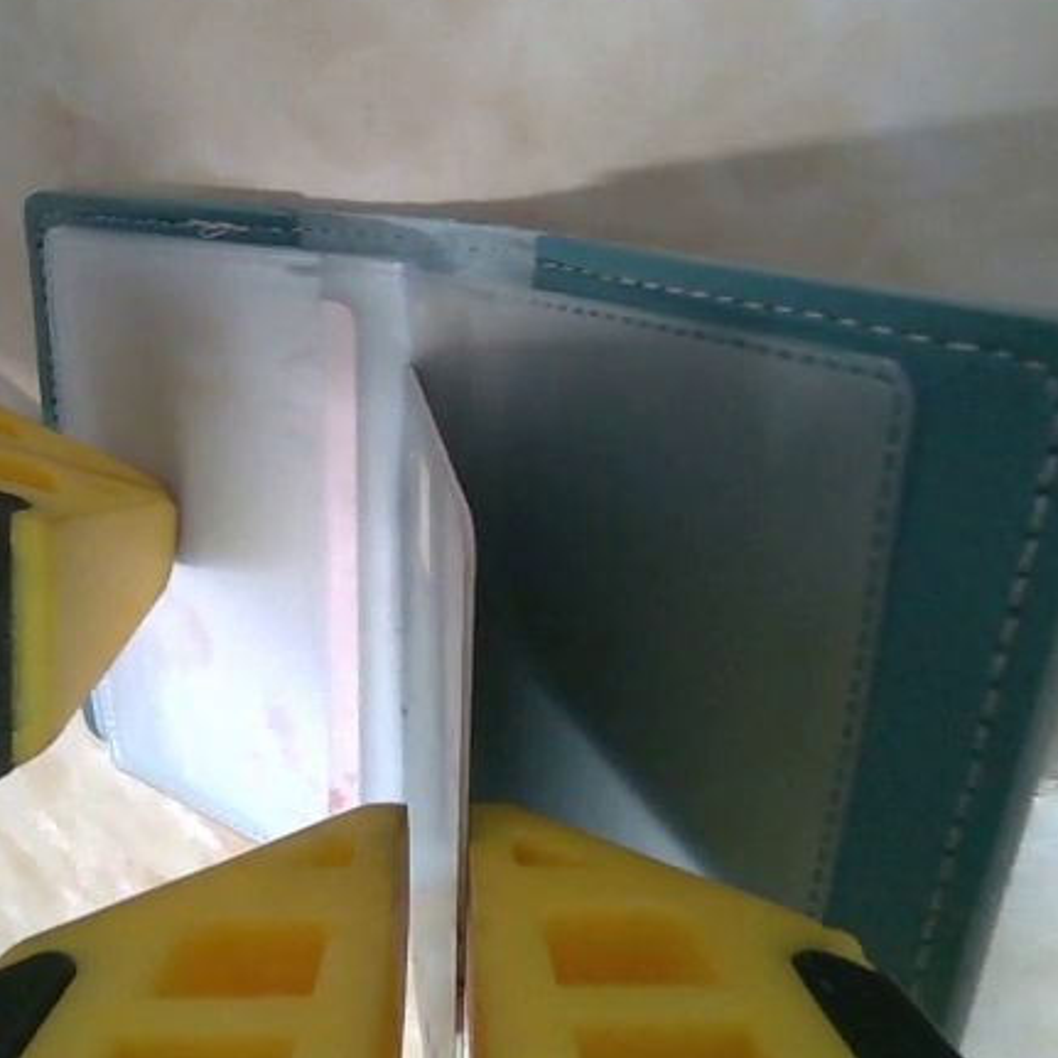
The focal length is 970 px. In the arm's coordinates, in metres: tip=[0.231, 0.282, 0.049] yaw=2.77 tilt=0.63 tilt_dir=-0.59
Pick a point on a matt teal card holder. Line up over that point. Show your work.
Matt teal card holder: at (924, 438)
Where the gripper would land: (588, 703)
Gap right in the picture: about 0.031 m
Gap up in the picture: about 0.038 m
Picture right, in the arm's axes = (cos(yaw), sin(yaw)) = (cos(2.77), sin(2.77)) = (-0.932, 0.363)
Picture up, in the arm's axes = (-sin(yaw), cos(yaw)) = (-0.363, -0.932)
Move = gap right * picture right + gap up * picture up = 0.031 * (-0.932, 0.363) + 0.038 * (-0.363, -0.932) = (-0.043, -0.024) m
Goal = tip + move = (0.231, 0.282) + (-0.043, -0.024) = (0.188, 0.258) m
Length of the move = sqrt((-0.043)^2 + (-0.024)^2) = 0.049 m
Lined up already (within 0.02 m)? 0.049 >= 0.02, so no
